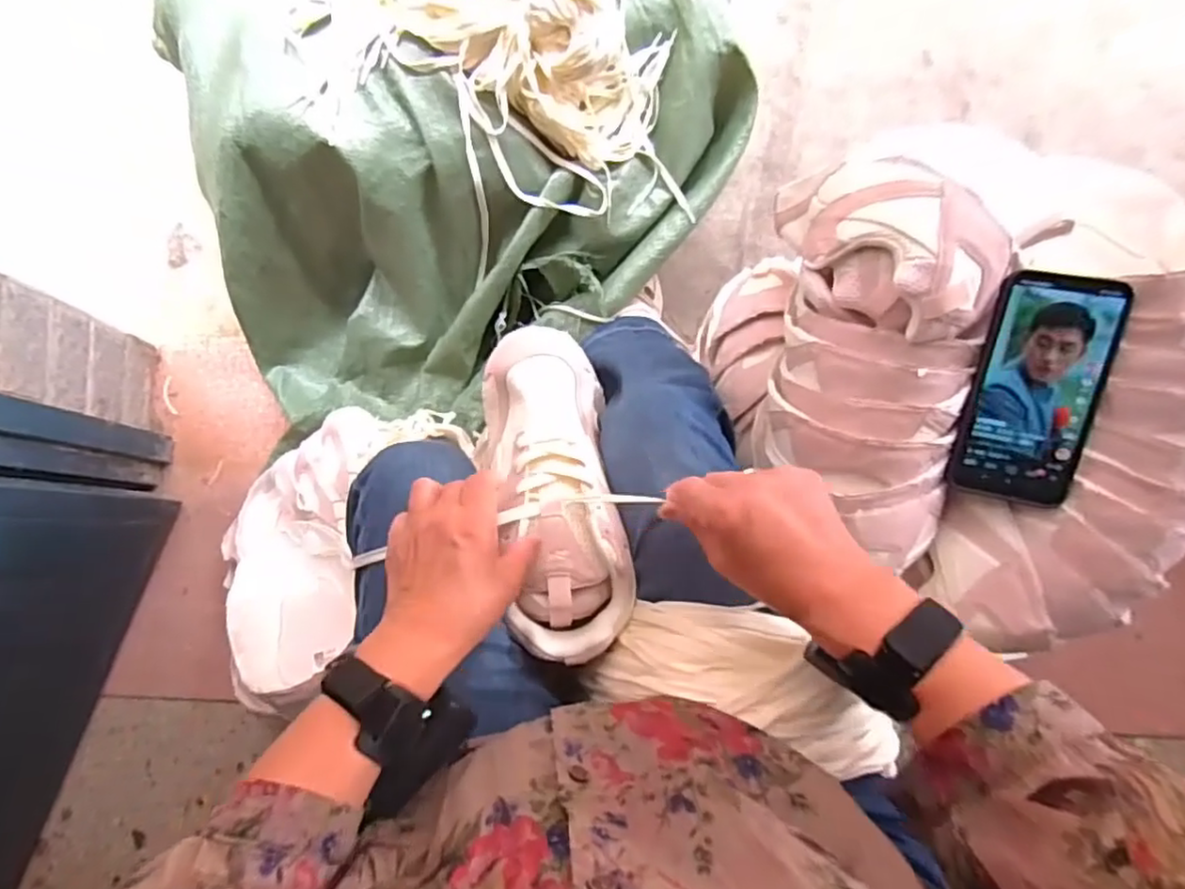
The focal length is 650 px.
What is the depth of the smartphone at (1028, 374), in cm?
47.4
